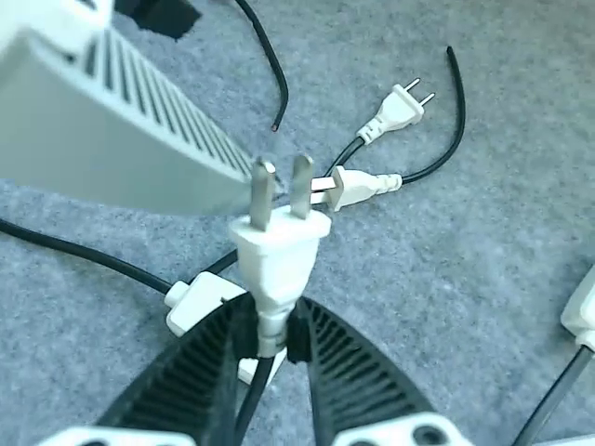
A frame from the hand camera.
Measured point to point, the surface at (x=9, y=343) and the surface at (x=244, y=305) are 12.5 cm apart.
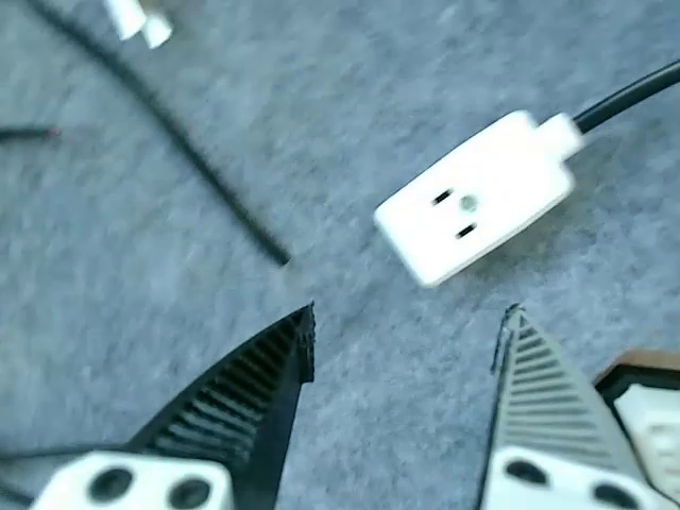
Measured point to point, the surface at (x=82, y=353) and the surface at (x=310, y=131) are 13.5 cm apart.
